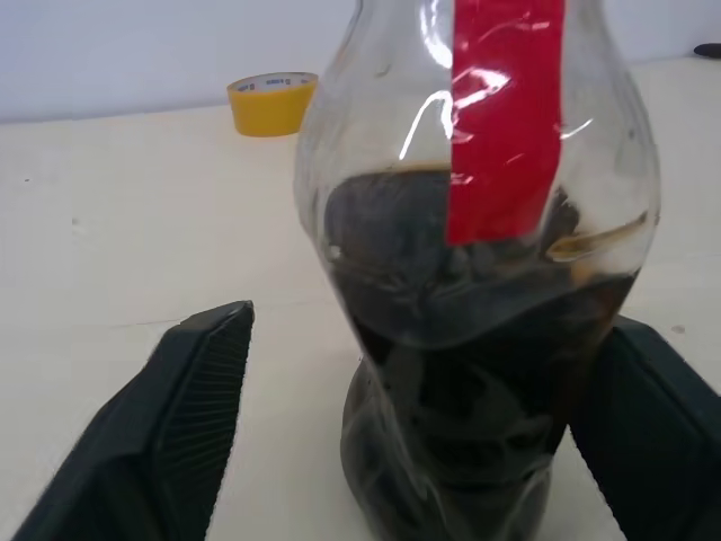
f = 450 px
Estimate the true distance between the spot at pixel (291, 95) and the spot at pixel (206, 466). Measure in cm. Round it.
~41 centimeters
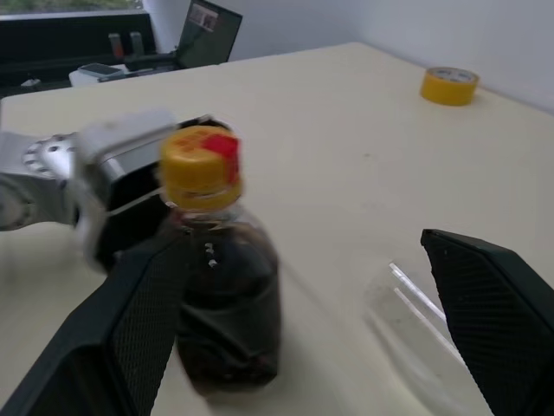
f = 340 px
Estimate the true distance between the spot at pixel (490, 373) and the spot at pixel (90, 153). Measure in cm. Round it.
~15 centimeters
